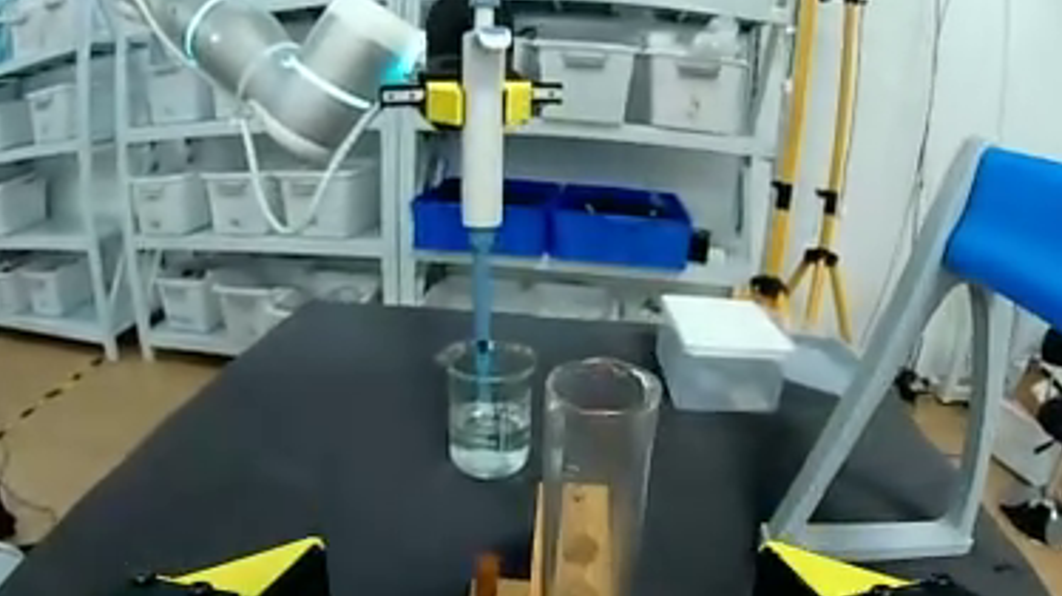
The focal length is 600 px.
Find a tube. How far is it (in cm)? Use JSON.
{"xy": [575, 540], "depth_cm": 11.2}
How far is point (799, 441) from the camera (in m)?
0.476
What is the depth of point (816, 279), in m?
1.863
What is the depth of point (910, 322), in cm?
27.5
